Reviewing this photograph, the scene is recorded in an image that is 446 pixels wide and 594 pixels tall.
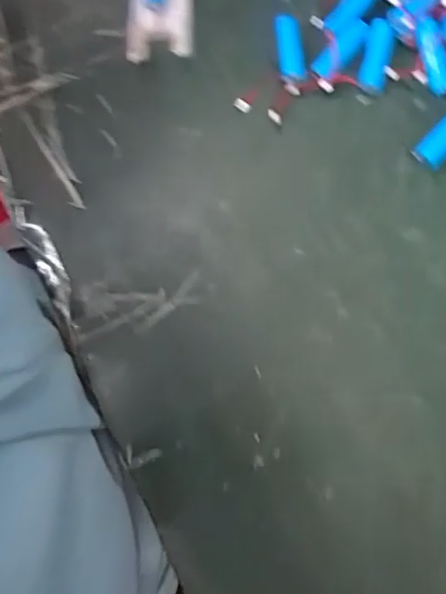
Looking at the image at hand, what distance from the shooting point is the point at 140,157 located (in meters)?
0.377

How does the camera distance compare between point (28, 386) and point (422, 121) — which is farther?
point (422, 121)

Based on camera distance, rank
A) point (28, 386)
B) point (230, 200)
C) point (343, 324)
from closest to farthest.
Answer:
point (28, 386), point (343, 324), point (230, 200)

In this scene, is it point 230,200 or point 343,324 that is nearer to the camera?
point 343,324

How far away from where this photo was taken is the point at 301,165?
13.99 inches

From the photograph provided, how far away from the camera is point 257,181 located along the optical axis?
36.1 cm

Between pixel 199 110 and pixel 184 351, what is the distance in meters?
0.159

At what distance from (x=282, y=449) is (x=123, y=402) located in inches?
3.61

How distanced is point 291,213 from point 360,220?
43mm

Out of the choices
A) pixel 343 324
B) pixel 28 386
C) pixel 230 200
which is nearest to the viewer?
pixel 28 386

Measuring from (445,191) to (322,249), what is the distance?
0.279 ft

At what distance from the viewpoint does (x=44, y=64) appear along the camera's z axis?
1.313 ft

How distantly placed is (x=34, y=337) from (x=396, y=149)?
0.767 feet

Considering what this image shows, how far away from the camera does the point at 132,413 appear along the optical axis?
33.9 cm

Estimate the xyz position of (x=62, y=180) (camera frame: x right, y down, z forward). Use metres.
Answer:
(-0.102, -0.079, 0.378)

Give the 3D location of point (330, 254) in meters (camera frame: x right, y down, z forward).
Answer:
(0.066, -0.027, 0.337)

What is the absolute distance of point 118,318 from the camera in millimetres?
350

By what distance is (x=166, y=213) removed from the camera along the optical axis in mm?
368

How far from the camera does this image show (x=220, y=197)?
364 millimetres

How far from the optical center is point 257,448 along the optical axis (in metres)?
0.327

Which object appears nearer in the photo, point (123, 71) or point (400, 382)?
point (400, 382)

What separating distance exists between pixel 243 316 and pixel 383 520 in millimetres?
131

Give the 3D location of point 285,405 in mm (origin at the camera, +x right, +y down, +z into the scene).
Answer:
(37, 58, 329)
